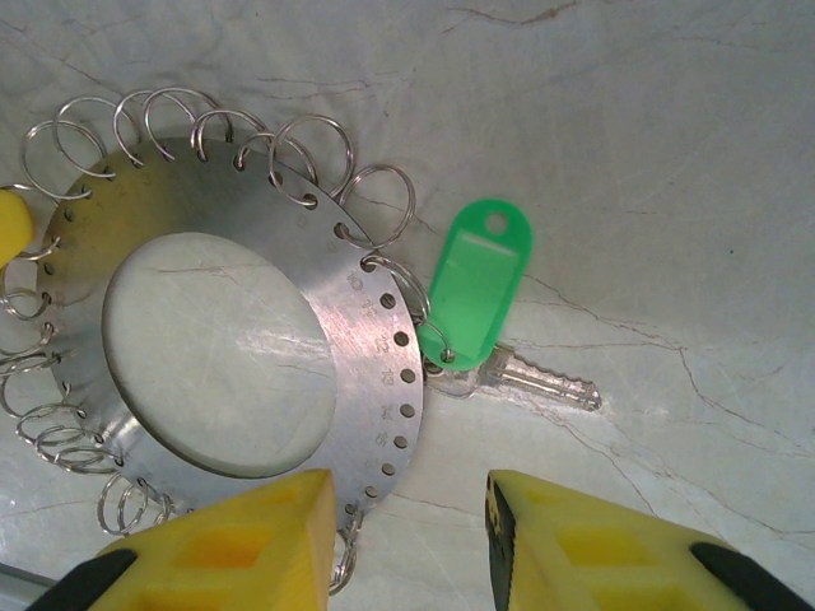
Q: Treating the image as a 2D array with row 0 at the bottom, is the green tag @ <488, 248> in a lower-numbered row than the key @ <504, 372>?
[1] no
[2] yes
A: 1
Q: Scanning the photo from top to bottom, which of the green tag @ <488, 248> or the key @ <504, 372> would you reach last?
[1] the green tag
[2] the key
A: 2
